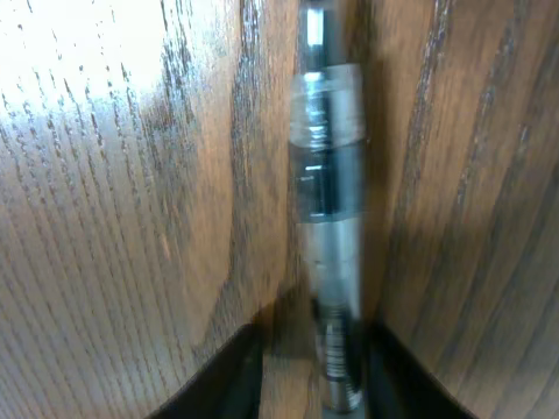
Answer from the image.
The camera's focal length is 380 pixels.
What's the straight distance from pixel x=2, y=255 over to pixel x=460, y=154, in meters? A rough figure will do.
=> It's about 0.10 m.
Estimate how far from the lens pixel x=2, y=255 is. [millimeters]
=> 93 mm, roughly.
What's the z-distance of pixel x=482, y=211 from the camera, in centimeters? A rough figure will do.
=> I'd estimate 7 cm.
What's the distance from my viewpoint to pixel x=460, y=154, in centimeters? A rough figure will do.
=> About 7 cm from the camera.
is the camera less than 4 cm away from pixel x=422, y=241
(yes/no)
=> no
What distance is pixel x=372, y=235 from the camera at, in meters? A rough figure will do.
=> It's about 0.08 m away.
